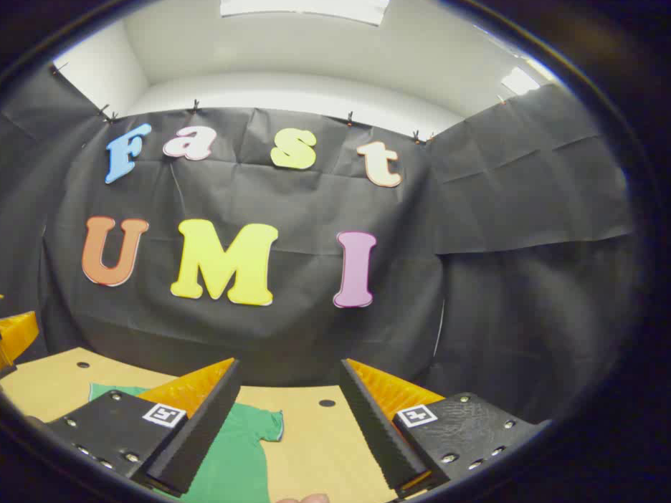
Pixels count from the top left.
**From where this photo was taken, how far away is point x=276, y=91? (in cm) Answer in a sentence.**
Point x=276, y=91 sits 101.0cm from the camera.

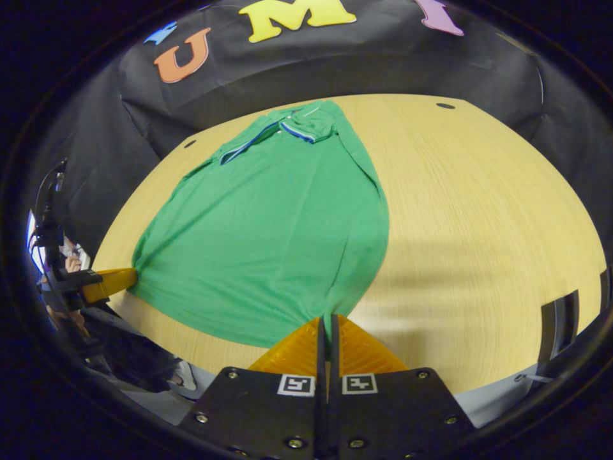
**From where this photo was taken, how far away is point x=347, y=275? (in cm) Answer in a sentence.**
Point x=347, y=275 sits 16.2cm from the camera.

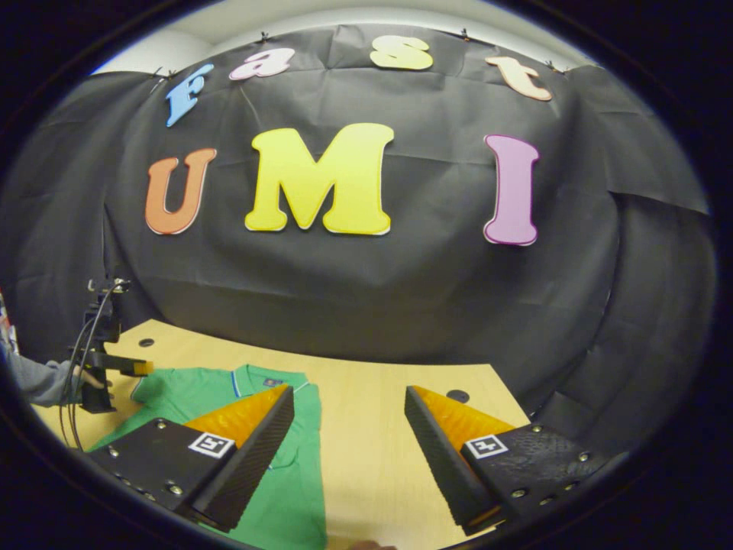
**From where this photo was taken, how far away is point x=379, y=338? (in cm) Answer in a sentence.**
Point x=379, y=338 sits 58.1cm from the camera.

